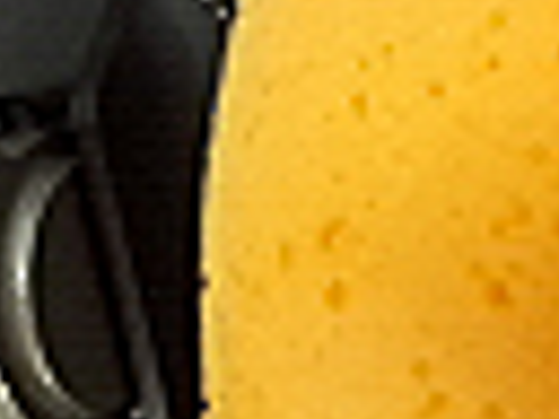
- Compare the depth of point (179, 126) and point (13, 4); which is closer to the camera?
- point (179, 126)
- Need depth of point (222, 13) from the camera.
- 30.8 cm
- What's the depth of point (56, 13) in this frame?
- 36.2 cm
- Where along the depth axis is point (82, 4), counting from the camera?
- 35.7 cm
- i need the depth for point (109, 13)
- 31.6 cm
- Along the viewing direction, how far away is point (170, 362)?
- 32.4 cm
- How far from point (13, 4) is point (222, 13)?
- 11.6 cm
